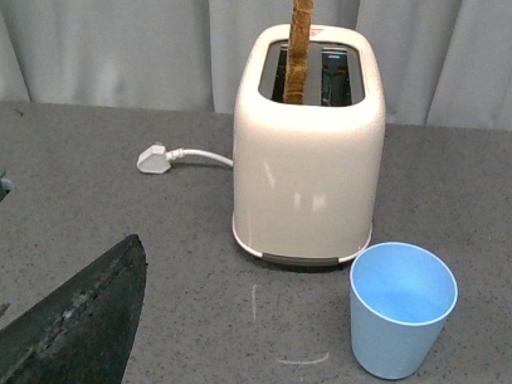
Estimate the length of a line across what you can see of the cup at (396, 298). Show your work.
True size: about 10.1 cm
Edge pixels: (362, 367), (421, 249)
Apparent size = sqrt((421 - 362)^2 + (367 - 249)^2) = 132 px
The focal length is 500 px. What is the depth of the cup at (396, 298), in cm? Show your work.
Distance from the camera = focal length * true size / apparent size = 500 * 10.1 / 132 = 38.3 cm
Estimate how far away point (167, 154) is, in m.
0.59
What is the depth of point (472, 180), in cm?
61.9
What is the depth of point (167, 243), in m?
0.50
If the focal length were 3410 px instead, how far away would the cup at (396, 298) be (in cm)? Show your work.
Distance from the camera = focal length * true size / apparent size = 3410 * 10.1 / 132 = 260.9 cm
